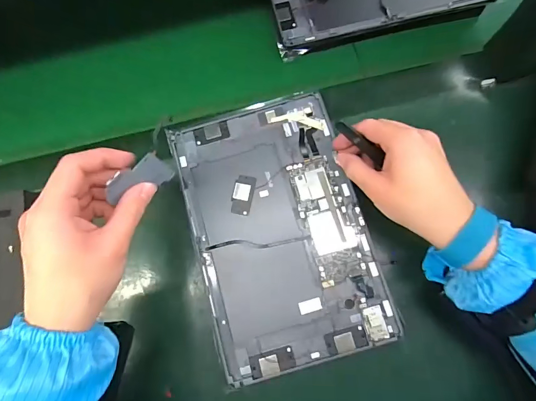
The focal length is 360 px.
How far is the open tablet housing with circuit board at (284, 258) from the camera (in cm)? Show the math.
Endpoints: (242, 109), (317, 362)
True size ≈ 26.4 cm
Size in pixels = √((317 - 242)² + (362 - 109)²) = 264 px
Depth = focal length × true size / size in pixels = 360 × 26.4 / 264 = 36.0 cm
